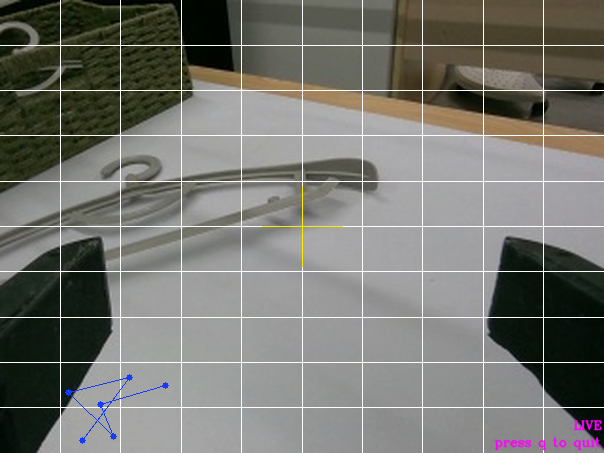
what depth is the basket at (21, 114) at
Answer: It's 40.0 centimeters away.
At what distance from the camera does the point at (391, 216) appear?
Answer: It's roughly 34.7 centimeters from the lens.
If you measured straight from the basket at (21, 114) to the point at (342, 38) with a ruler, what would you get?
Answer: It comes to 136.8 centimeters.
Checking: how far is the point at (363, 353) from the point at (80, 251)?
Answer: Looks like 20.1 centimeters.
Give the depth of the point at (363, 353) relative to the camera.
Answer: 24.8 centimeters.
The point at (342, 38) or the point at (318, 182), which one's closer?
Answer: Looks like the point at (318, 182).
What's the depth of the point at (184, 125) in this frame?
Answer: I'd estimate 50.7 centimeters.
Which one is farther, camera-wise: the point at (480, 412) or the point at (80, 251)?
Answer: The point at (480, 412) is deeper.
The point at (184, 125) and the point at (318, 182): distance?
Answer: roughly 22.5 centimeters
